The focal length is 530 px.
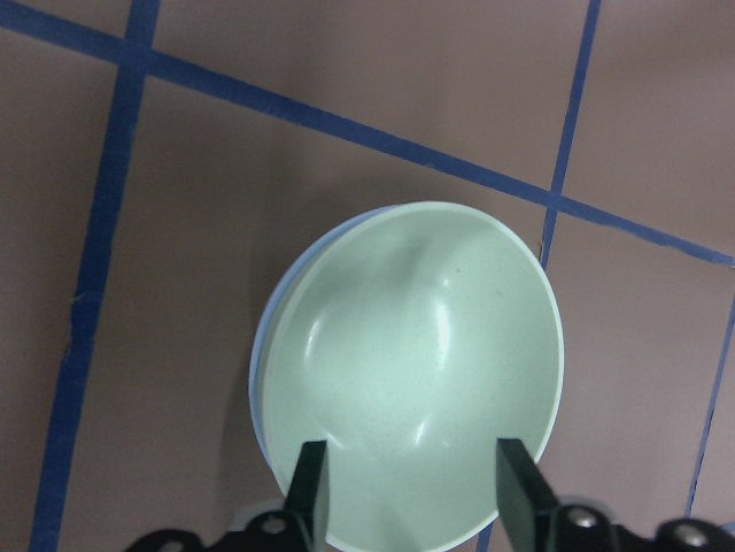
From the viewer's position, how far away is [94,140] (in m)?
0.201

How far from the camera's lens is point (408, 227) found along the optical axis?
229mm

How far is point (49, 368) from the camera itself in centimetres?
20.3

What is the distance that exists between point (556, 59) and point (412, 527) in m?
0.267

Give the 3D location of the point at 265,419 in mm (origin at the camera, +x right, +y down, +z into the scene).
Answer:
(-38, 51, 192)

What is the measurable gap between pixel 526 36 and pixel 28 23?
242 millimetres

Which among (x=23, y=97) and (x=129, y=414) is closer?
(x=23, y=97)

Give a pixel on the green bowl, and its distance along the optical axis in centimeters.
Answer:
(426, 358), 27.6 centimeters

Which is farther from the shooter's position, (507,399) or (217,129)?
(507,399)

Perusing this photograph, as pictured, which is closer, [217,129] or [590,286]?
[217,129]

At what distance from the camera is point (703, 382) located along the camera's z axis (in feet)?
1.459

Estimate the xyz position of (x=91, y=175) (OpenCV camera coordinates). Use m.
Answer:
(-0.106, -0.039, 0.202)

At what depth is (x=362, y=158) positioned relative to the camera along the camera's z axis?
0.258 meters

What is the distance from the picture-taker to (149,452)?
0.740ft

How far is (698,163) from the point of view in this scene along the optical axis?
0.400m

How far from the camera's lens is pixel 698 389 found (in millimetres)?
443

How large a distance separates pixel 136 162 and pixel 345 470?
15.8cm

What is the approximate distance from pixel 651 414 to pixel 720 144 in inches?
8.49
